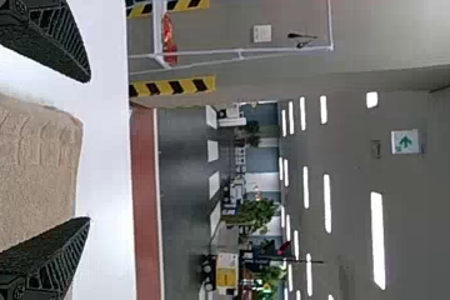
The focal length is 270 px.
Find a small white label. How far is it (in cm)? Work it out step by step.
Position in the image: (406, 141)
Edge pixels: (405, 130), (405, 153)
Size in pixels = 153 − 130 = 23 px
True size ≈ 21.8 cm
Distance from the camera = focal length × true size ÷ size in pixels = 270 × 21.8 ÷ 23 = 255.9 cm
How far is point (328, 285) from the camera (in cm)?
612.5
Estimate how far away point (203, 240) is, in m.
5.643
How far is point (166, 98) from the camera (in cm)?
233.2
